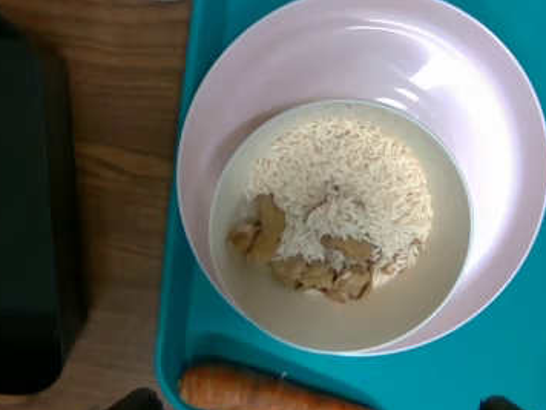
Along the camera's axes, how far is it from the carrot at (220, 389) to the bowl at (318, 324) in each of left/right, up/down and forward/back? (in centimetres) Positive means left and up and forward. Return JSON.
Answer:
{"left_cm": -5.5, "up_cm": 3.9, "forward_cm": -1.8}
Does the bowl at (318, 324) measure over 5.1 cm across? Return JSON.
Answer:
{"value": true}
